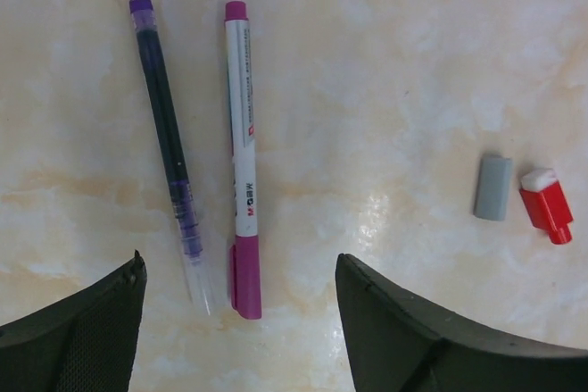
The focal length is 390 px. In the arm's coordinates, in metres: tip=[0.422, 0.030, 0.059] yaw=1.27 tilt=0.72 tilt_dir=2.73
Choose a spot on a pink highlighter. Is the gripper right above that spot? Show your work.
Pink highlighter: at (244, 261)
Going straight down, the gripper lands at: (237, 246)
Offset right in the picture ≈ 0.002 m
Offset up in the picture ≈ -0.008 m
Picture right, in the arm's axes = (cos(yaw), sin(yaw)) = (cos(1.27), sin(1.27)) = (0.296, 0.955)
Picture up, in the arm's axes = (-sin(yaw), cos(yaw)) = (-0.955, 0.296)
Move = offset right * picture right + offset up * picture up = 0.002 * (0.296, 0.955) + (-0.008) * (-0.955, 0.296) = (0.008, 0.000) m
Target = tip + move = (0.422, 0.030) + (0.008, 0.000) = (0.430, 0.030) m
Length of the move = sqrt(0.008^2 + 0.000^2) = 0.008 m
Lined up (within 0.02 m)? 0.008 < 0.02, so yes
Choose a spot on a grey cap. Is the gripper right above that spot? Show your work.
Grey cap: at (496, 169)
Going straight down, the gripper lands at: (237, 246)
Offset right in the picture ≈ 0.124 m
Offset up in the picture ≈ 0.034 m
Picture right, in the arm's axes = (cos(yaw), sin(yaw)) = (cos(1.27), sin(1.27)) = (0.296, 0.955)
Picture up, in the arm's axes = (-sin(yaw), cos(yaw)) = (-0.955, 0.296)
Move = offset right * picture right + offset up * picture up = 0.124 * (0.296, 0.955) + 0.034 * (-0.955, 0.296) = (0.004, 0.128) m
Target = tip + move = (0.422, 0.030) + (0.004, 0.128) = (0.426, 0.158) m
Length of the move = sqrt(0.004^2 + 0.128^2) = 0.128 m
Lined up (within 0.02 m)? 0.128 >= 0.02, so no
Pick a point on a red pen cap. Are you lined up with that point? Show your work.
Red pen cap: at (543, 196)
Going straight down, the gripper lands at: (237, 246)
Offset right in the picture ≈ 0.148 m
Offset up in the picture ≈ 0.022 m
Picture right, in the arm's axes = (cos(yaw), sin(yaw)) = (cos(1.27), sin(1.27)) = (0.296, 0.955)
Picture up, in the arm's axes = (-sin(yaw), cos(yaw)) = (-0.955, 0.296)
Move = offset right * picture right + offset up * picture up = 0.148 * (0.296, 0.955) + 0.022 * (-0.955, 0.296) = (0.023, 0.148) m
Target = tip + move = (0.422, 0.030) + (0.023, 0.148) = (0.445, 0.178) m
Length of the move = sqrt(0.023^2 + 0.148^2) = 0.150 m
Lined up (within 0.02 m)? 0.150 >= 0.02, so no
